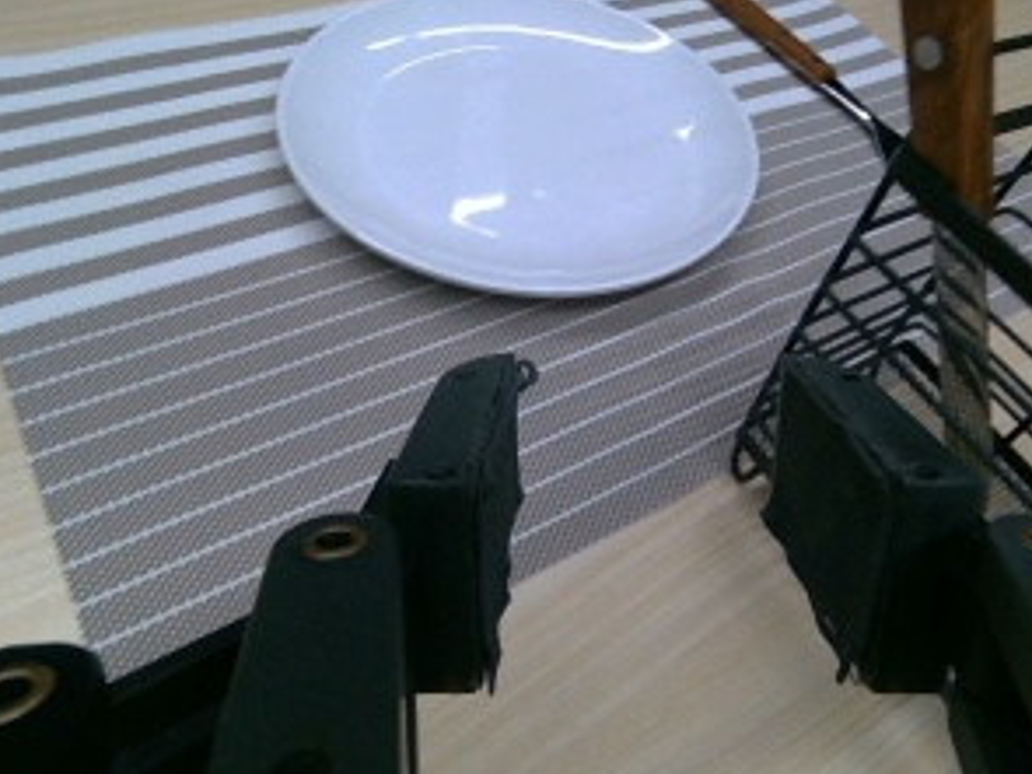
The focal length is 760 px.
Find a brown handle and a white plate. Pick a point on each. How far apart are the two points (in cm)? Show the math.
Brown handle: pixel (956, 40), depth ≈ 13.0 cm
White plate: pixel (519, 141), depth ≈ 33.0 cm
Gap in the image plane ≈ 10.4 cm
Depth gap = 33.0 − 13.0 = 20.0 cm
Total distance = √(gap in the image plane² + depth gap²) = √(10.4² + 20.0²) = 22.5 cm
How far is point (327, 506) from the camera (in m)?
0.228
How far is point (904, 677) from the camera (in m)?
0.077
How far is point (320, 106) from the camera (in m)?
0.311
